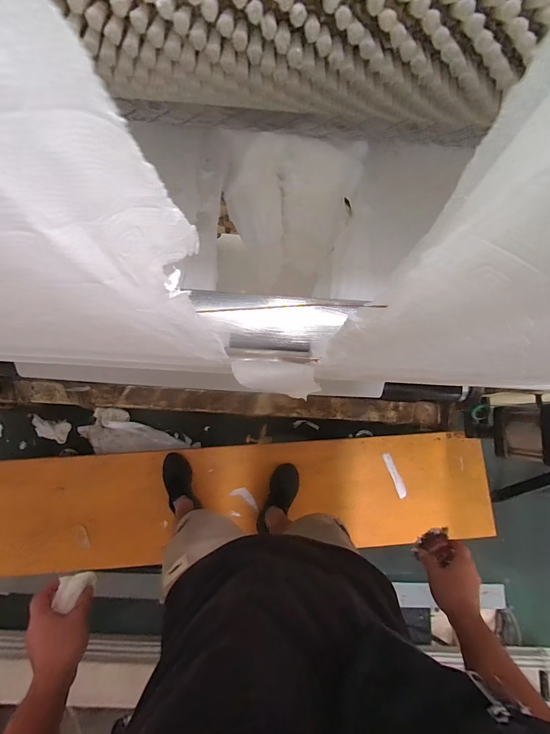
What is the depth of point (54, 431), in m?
1.576
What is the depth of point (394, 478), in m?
1.396
